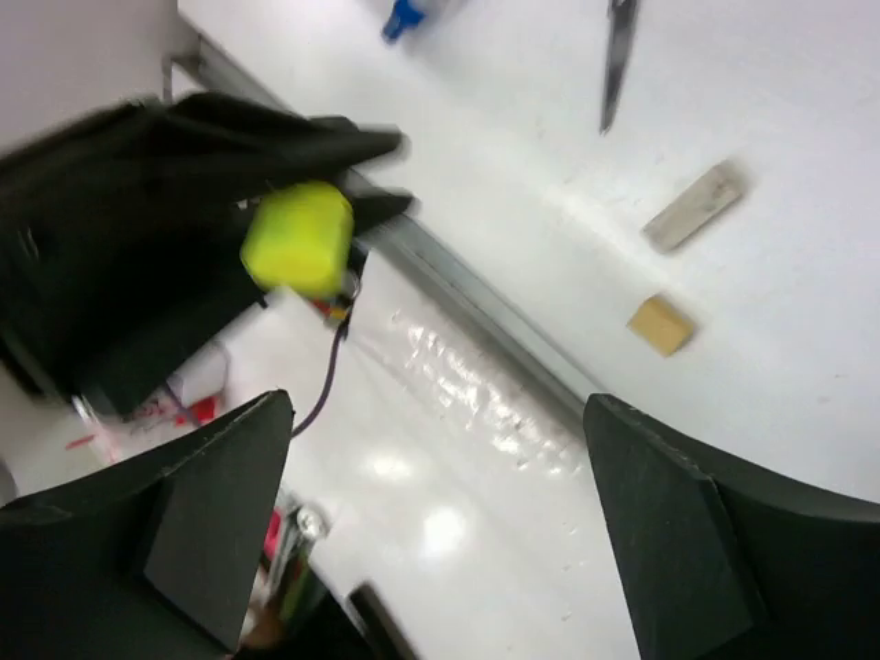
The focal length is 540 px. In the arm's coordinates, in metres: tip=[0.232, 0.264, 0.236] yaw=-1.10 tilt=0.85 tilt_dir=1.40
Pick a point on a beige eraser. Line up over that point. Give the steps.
Beige eraser: at (657, 322)
Going straight down, the gripper lands at: (713, 249)
Error right in the image ≈ -0.022 m
Error up in the image ≈ -0.047 m
Image right, in the arm's axes = (cos(yaw), sin(yaw)) = (cos(-1.10), sin(-1.10)) = (0.454, -0.891)
Image up, in the arm's axes = (-sin(yaw), cos(yaw)) = (0.891, 0.454)
Move = error right × image right + error up × image up = -0.022 × (0.454, -0.891) + (-0.047) × (0.891, 0.454) = (-0.052, -0.002) m
Goal = tip + move = (0.232, 0.264) + (-0.052, -0.002) = (0.180, 0.262) m
Length of the move = √((-0.052)² + (-0.002)²) = 0.052 m
Lined up to begin with (within 0.02 m)? 0.052 ≥ 0.02, so no
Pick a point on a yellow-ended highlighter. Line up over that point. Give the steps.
Yellow-ended highlighter: at (297, 244)
Going straight down, the gripper lands at: (713, 249)
Error right in the image ≈ -0.044 m
Error up in the image ≈ 0.039 m
Image right, in the arm's axes = (cos(yaw), sin(yaw)) = (cos(-1.10), sin(-1.10)) = (0.454, -0.891)
Image up, in the arm's axes = (-sin(yaw), cos(yaw)) = (0.891, 0.454)
Move = error right × image right + error up × image up = -0.044 × (0.454, -0.891) + 0.039 × (0.891, 0.454) = (0.015, 0.057) m
Goal = tip + move = (0.232, 0.264) + (0.015, 0.057) = (0.247, 0.321) m
Length of the move = √(0.015² + 0.057²) = 0.059 m
Lined up to begin with (within 0.02 m)? 0.059 ≥ 0.02, so no
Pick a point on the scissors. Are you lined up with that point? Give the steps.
Scissors: at (622, 30)
Going straight down, the gripper lands at: (713, 249)
Error right in the image ≈ -0.064 m
Error up in the image ≈ 0.114 m
Image right, in the arm's axes = (cos(yaw), sin(yaw)) = (cos(-1.10), sin(-1.10)) = (0.454, -0.891)
Image up, in the arm's axes = (-sin(yaw), cos(yaw)) = (0.891, 0.454)
Move = error right × image right + error up × image up = -0.064 × (0.454, -0.891) + 0.114 × (0.891, 0.454) = (0.073, 0.109) m
Goal = tip + move = (0.232, 0.264) + (0.073, 0.109) = (0.305, 0.373) m
Length of the move = √(0.073² + 0.109²) = 0.131 m
Lined up (within 0.02 m)? 0.131 ≥ 0.02, so no
